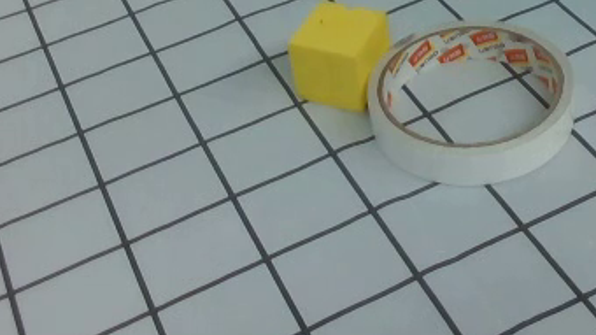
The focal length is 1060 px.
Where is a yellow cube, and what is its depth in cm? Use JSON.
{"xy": [339, 42], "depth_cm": 48.1}
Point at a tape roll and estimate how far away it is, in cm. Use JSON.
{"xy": [482, 163], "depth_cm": 44.5}
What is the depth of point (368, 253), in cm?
42.5
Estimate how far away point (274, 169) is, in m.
0.469
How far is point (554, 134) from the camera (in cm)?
45.4
